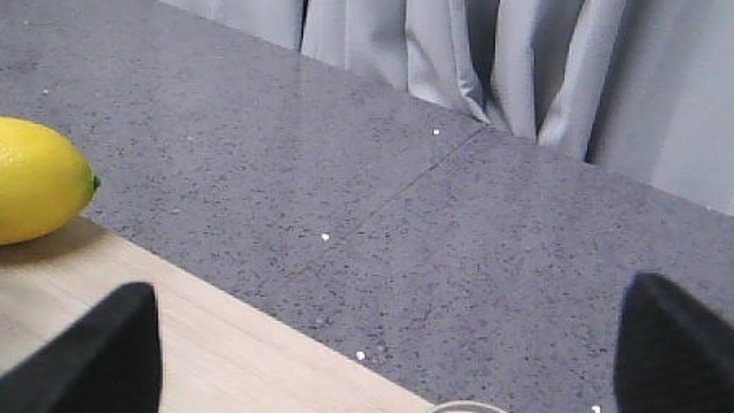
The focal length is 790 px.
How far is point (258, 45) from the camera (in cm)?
75.5
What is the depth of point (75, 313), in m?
0.372
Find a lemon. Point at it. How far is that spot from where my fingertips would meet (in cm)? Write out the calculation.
Where the fingertips would meet: pixel (405, 332), depth ≈ 11.7 cm
Lemon: pixel (16, 176), depth ≈ 37.9 cm
Forward = object depth - fingertip depth = 37.9 - 11.7 = 26.2 cm
Right of the fingertips ≈ -18.4 cm
Down from the fingertips ≈ -0.4 cm
Distance = sqrt(forward^2 + right^2 + down^2) = sqrt(26.2^2 + (-18.4)^2 + (-0.4)^2) = 32.0 cm
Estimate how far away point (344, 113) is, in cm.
65.1
